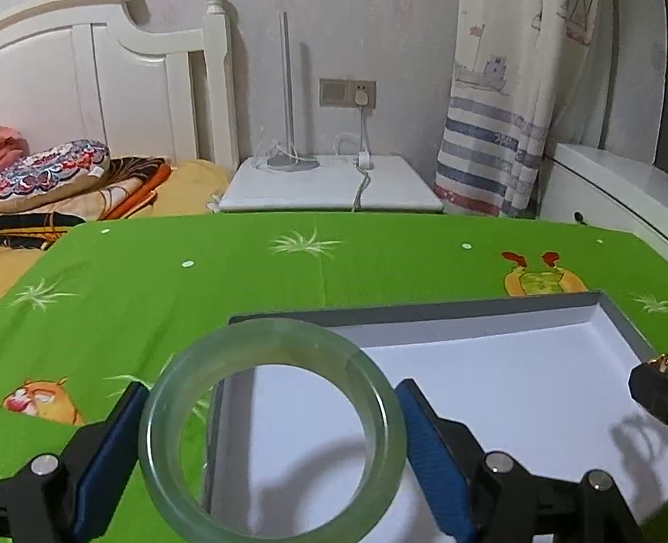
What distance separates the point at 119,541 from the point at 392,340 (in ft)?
0.65

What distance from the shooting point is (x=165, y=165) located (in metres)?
1.01

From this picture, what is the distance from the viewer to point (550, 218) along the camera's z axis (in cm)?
73.4

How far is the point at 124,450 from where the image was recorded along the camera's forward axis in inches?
3.19

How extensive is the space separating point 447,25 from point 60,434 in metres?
1.33

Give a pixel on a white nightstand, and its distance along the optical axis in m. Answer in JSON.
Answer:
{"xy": [331, 187], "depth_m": 0.939}

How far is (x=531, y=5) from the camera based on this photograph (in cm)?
64.2

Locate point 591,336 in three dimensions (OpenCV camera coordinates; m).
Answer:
(0.212, 0.049, 0.259)

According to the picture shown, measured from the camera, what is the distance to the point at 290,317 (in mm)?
229

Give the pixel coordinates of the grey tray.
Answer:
(611, 315)

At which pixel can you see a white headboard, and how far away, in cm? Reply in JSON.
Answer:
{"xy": [75, 59], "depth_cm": 90.1}

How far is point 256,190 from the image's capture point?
36.30 inches

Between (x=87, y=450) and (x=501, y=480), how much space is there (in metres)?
0.09

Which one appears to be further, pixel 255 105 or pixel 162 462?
pixel 255 105

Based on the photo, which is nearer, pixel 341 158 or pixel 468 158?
pixel 468 158

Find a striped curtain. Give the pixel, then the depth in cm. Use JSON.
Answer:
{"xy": [511, 65], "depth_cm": 76.5}

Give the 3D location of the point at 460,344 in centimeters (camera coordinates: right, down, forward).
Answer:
(8.8, 4.8, 25.1)

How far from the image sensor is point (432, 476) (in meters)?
0.09

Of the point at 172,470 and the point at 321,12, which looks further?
the point at 321,12

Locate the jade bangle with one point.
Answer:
(271, 452)

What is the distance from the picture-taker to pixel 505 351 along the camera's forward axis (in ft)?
0.80

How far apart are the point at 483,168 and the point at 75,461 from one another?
98.0cm
